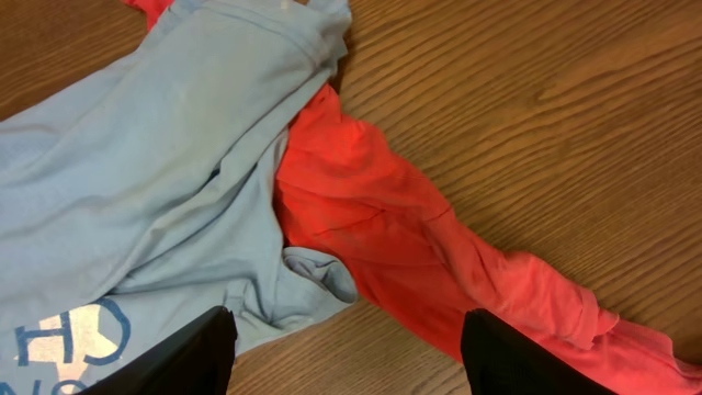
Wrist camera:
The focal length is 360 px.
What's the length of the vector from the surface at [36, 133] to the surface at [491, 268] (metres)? 0.390 m
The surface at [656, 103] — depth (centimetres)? 31.0 cm
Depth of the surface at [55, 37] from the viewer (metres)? 0.309 m
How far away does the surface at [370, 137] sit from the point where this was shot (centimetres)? 27.6 cm
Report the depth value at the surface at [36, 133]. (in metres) 0.299 m
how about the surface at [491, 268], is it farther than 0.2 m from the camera yes
